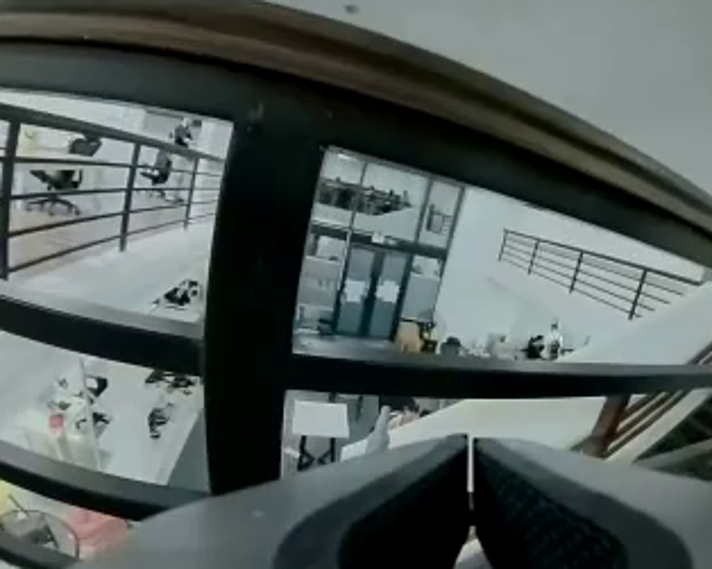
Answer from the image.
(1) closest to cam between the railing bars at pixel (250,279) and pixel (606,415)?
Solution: It's the railing bars at pixel (250,279).
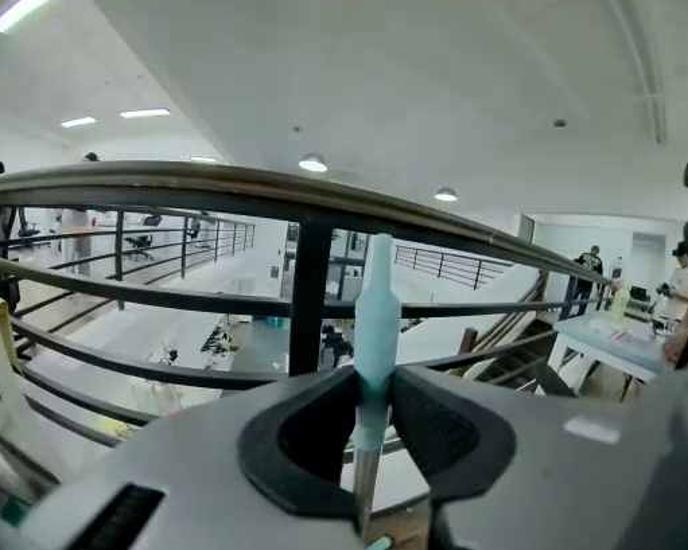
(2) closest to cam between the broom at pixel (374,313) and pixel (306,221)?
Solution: It's the broom at pixel (374,313).
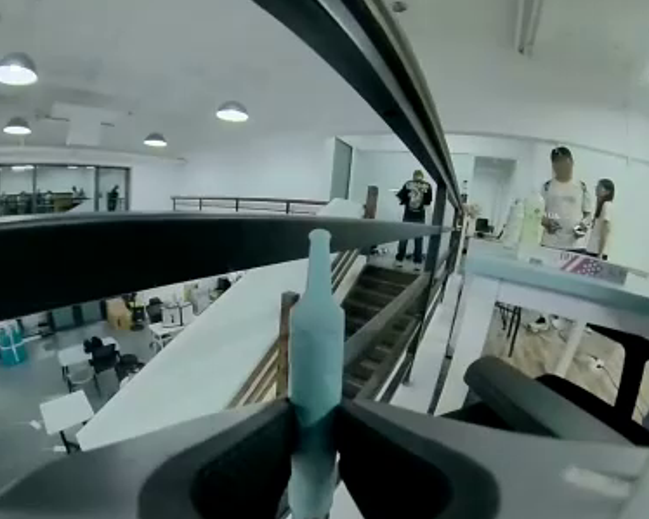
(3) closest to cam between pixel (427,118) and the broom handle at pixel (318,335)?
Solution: It's the broom handle at pixel (318,335).
